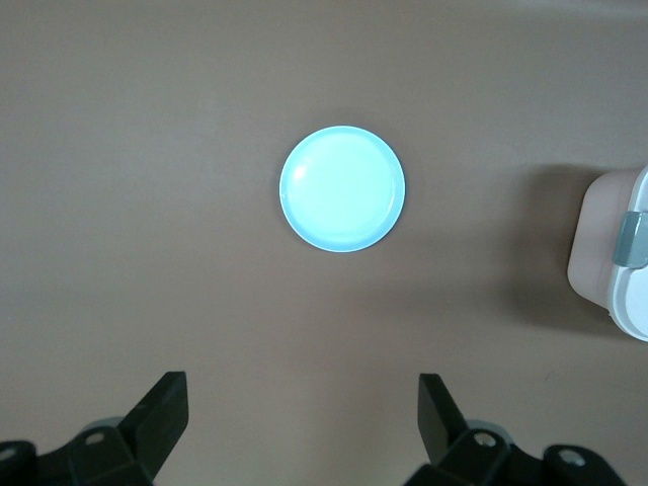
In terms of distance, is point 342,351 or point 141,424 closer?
point 141,424

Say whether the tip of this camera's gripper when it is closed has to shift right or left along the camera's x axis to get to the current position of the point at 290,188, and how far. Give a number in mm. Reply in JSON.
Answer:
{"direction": "left", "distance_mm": 46}

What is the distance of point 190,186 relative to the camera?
1.969 ft

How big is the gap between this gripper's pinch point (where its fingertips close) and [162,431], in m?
0.06

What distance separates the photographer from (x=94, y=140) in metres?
0.59

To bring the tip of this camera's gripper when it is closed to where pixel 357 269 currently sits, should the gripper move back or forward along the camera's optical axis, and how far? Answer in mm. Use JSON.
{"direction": "forward", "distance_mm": 453}

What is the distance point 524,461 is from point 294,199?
519 mm

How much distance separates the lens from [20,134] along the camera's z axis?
59.0cm

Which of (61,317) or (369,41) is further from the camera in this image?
(61,317)

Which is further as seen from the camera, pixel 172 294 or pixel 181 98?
pixel 172 294

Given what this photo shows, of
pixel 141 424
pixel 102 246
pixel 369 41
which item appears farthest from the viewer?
pixel 102 246

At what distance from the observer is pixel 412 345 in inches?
24.94

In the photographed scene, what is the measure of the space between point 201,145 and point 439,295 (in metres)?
0.43

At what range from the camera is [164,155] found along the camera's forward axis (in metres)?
0.59

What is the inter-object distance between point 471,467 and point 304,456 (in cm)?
64.7

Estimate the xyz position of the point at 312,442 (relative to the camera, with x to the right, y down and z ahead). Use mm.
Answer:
(-25, 330, 658)

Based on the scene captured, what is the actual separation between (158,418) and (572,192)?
0.66 m

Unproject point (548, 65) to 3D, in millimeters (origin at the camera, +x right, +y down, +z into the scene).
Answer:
(326, -269, 574)

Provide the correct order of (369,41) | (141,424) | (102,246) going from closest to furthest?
(141,424) < (369,41) < (102,246)

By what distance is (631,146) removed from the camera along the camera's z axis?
23.21 inches

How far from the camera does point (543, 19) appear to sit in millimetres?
566

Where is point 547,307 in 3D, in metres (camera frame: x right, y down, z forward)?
(0.352, 0.096, 0.624)

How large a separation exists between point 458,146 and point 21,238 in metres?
0.69

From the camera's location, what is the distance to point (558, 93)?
0.58m

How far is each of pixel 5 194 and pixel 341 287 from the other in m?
0.54

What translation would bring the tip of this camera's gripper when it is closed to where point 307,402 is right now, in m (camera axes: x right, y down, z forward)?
(-0.023, 0.195, 0.484)

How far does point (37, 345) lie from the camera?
63.6 centimetres
